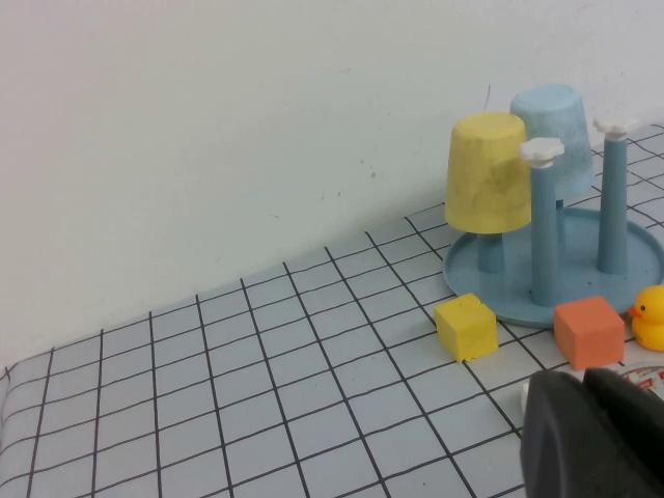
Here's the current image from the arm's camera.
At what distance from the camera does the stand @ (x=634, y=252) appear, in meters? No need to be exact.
0.56 m
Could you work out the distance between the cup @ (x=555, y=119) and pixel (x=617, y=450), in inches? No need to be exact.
19 in
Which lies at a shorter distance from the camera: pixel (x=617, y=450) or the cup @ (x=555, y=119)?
Pixel (x=617, y=450)
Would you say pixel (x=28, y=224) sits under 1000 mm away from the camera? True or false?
True
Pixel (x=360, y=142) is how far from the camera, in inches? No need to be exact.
25 in
